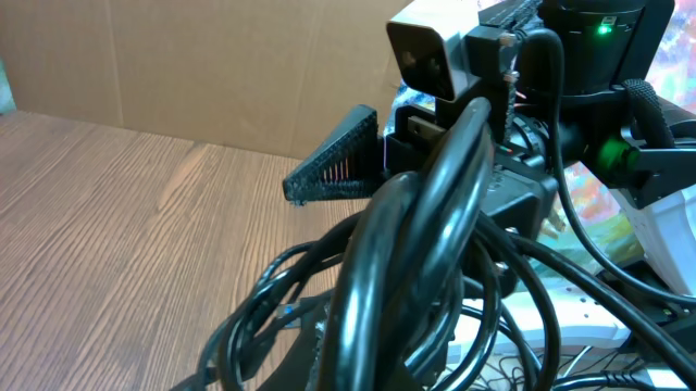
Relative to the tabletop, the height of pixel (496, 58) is 0.45 m.
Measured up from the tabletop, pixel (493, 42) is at 0.46 m.
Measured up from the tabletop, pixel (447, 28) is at 0.46 m.
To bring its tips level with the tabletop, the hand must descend 0.39 m.
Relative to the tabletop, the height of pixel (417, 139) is 0.39 m.
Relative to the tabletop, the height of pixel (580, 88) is 0.44 m.
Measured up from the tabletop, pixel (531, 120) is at 0.42 m.
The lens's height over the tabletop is 0.48 m.
